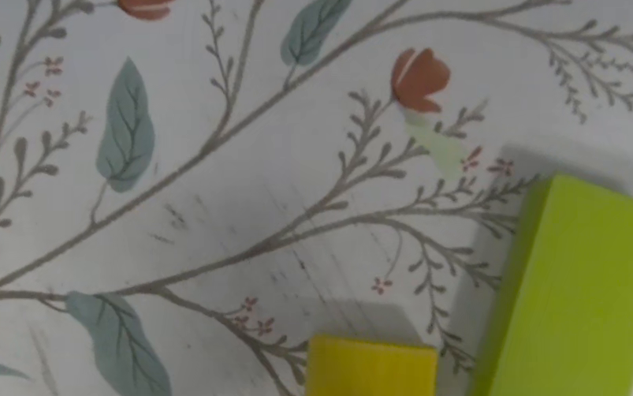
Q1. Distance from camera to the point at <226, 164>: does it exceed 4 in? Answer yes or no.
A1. yes

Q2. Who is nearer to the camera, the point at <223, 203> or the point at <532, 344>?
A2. point at <532, 344>

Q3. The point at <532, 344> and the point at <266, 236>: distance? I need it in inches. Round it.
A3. 3

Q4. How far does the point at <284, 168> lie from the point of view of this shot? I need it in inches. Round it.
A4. 5

